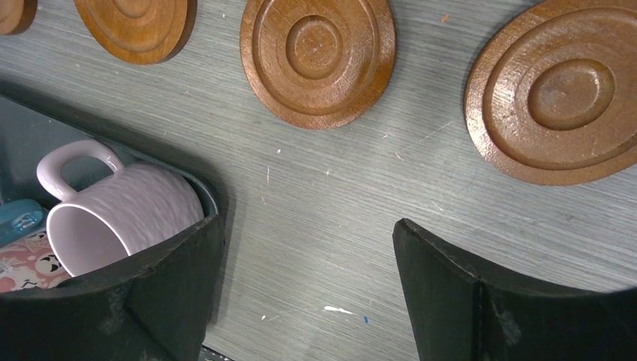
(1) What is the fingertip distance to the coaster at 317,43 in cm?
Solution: 13.3cm
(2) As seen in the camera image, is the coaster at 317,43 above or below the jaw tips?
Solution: above
